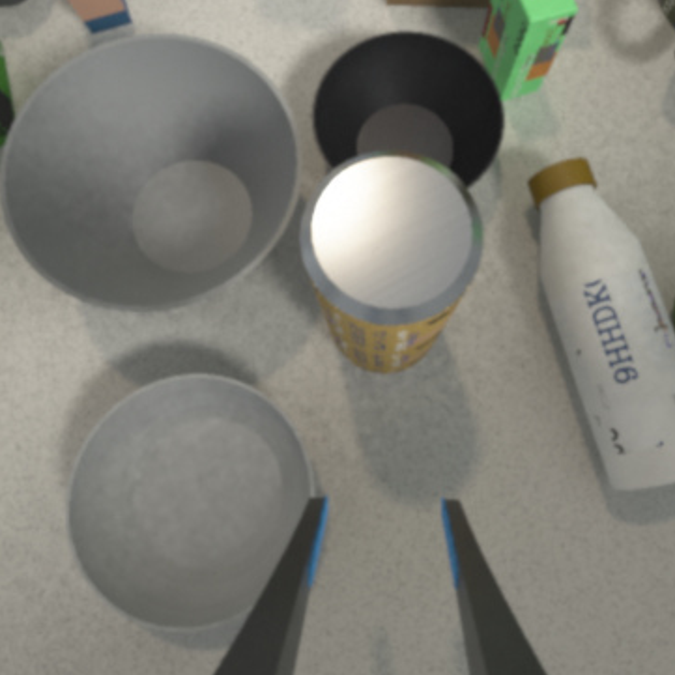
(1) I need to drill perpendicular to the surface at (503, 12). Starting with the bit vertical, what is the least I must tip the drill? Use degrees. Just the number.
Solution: 90
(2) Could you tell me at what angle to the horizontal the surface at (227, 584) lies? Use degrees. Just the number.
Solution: 50
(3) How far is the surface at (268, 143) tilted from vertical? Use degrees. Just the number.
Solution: 27
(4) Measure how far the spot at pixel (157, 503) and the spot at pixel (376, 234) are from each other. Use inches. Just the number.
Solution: 7
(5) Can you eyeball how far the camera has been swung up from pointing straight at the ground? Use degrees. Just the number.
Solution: 10
